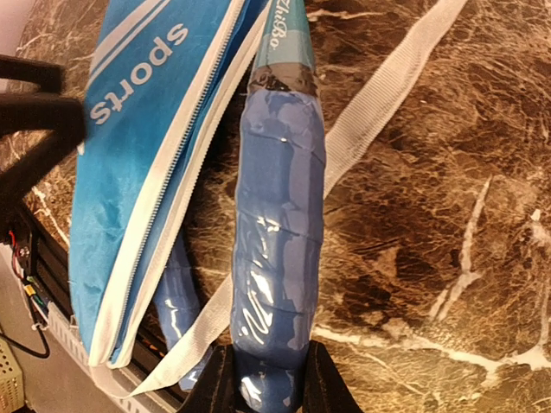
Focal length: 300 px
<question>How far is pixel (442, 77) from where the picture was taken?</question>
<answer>~11.5 centimeters</answer>
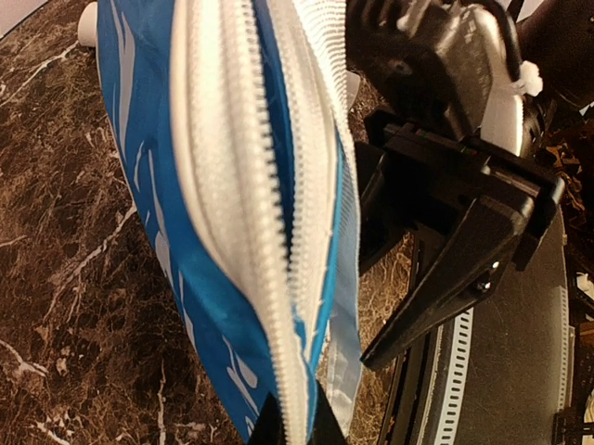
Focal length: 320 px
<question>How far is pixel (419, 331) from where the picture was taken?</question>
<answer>~11.7 centimeters</answer>
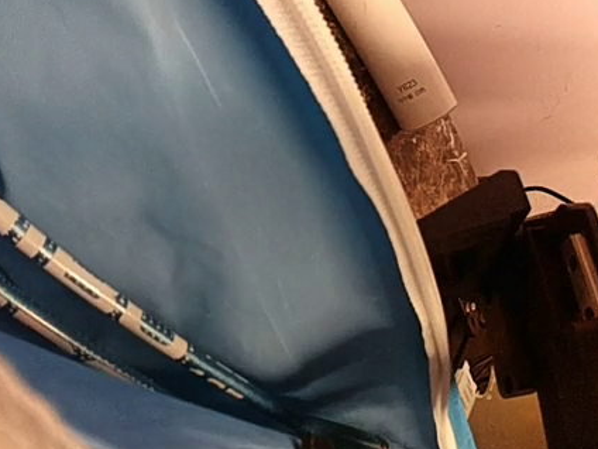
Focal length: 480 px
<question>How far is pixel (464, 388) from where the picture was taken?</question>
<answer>~45.3 centimeters</answer>
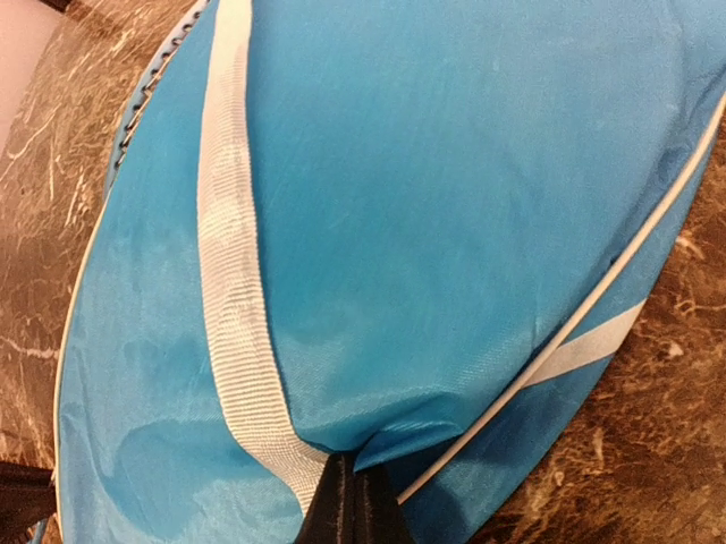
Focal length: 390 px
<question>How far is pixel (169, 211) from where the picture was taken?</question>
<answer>~14.5 centimeters</answer>
